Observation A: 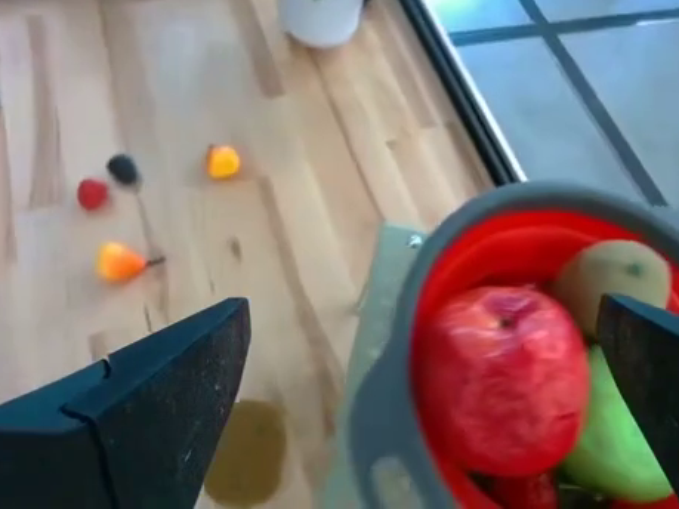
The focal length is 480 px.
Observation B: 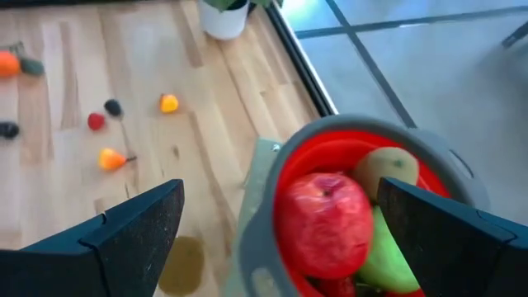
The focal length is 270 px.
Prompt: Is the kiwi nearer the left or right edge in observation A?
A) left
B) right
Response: B)

